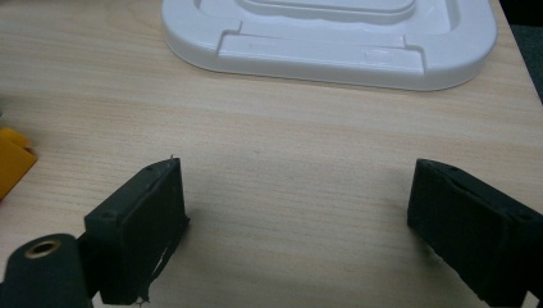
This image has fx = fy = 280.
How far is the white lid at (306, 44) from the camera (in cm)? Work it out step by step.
True size ≈ 15.1 cm
Edges: (169, 44), (493, 44)
Size in the image = 493 − 169 = 324 px
Depth = focal length × true size / size in the image = 280 × 15.1 / 324 = 13.0 cm
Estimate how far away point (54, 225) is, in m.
0.099
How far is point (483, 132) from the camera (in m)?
0.117
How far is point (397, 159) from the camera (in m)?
0.111
